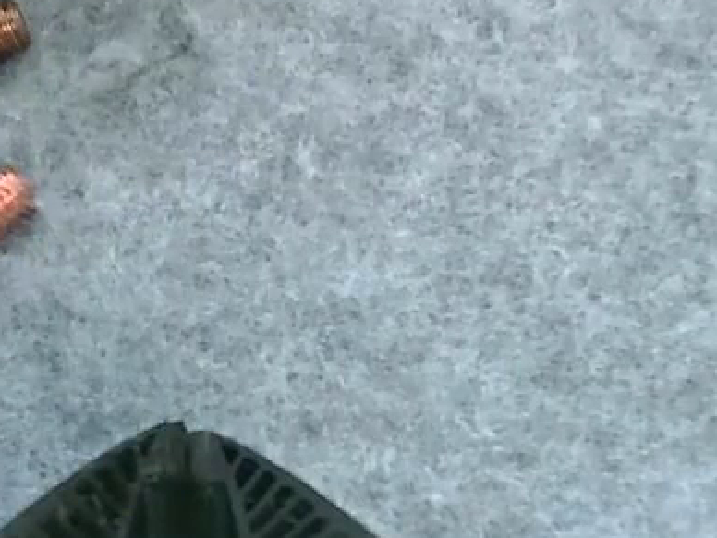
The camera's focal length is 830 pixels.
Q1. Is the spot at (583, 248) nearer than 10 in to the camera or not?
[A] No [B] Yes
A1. B

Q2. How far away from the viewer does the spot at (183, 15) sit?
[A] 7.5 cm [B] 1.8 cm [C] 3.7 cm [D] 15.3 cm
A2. D

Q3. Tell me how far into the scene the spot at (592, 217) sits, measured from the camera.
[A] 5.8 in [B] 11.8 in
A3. A

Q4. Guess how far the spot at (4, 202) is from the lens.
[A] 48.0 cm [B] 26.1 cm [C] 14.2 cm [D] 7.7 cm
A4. C

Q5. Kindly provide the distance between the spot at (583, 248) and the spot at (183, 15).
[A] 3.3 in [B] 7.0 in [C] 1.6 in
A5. A

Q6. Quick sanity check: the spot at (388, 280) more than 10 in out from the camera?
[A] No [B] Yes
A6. A

